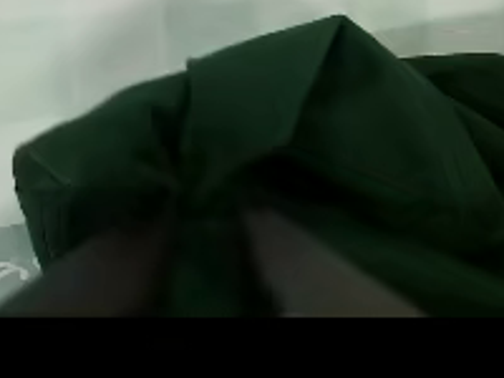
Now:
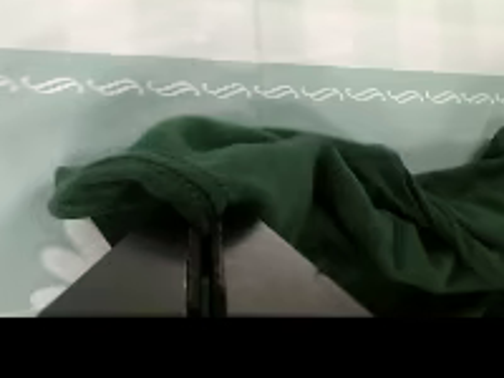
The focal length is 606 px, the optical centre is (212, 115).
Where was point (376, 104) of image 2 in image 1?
out of view
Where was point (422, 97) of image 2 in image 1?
out of view
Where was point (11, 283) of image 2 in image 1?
out of view
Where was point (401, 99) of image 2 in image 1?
out of view
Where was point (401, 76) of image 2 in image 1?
out of view
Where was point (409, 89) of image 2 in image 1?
out of view
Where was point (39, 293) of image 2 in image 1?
out of view
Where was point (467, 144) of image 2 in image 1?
out of view
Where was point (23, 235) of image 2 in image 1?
out of view
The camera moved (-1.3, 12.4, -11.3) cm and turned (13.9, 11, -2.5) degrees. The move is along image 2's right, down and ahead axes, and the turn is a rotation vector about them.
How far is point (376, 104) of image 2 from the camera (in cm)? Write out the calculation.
Same point in image 1: out of view, so can't triangulate
Depth ≈ 40.9 cm
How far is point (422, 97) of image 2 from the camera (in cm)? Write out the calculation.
Same point in image 1: out of view, so can't triangulate
Depth ≈ 42.7 cm
